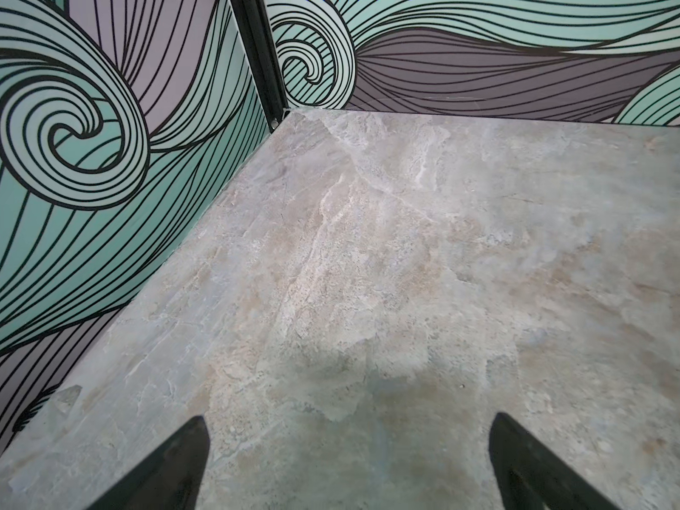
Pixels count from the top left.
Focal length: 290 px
Between pixel 162,313 and pixel 594,293, the one closer to the camera is pixel 594,293.
In the real scene, pixel 352,66 and pixel 186,191 are separated by 27 centimeters, point to point.
Looking at pixel 352,66 and pixel 186,191, what sits nearer the lens is pixel 186,191.
The depth of pixel 575,148 is 29 centimeters.
The picture puts pixel 65,98 at a depth of 23 centimeters.
From the viewpoint of this photo, pixel 221,423 is 18 centimeters away.
